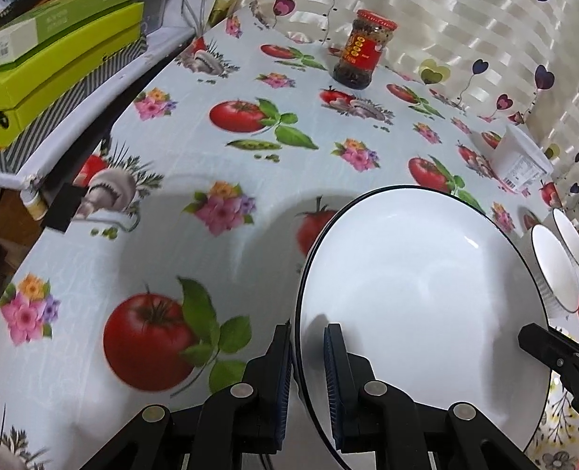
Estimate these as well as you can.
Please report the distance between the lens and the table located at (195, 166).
about 257 mm
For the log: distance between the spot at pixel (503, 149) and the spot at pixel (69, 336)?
about 617 mm
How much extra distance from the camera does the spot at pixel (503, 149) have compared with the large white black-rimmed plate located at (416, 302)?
about 232 mm
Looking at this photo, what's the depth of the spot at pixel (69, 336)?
about 150 mm
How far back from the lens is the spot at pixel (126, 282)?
about 184 mm
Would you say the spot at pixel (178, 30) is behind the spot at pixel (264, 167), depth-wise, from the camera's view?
yep
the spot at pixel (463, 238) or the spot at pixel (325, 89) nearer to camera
the spot at pixel (463, 238)
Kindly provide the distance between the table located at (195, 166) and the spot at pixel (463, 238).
about 232 mm
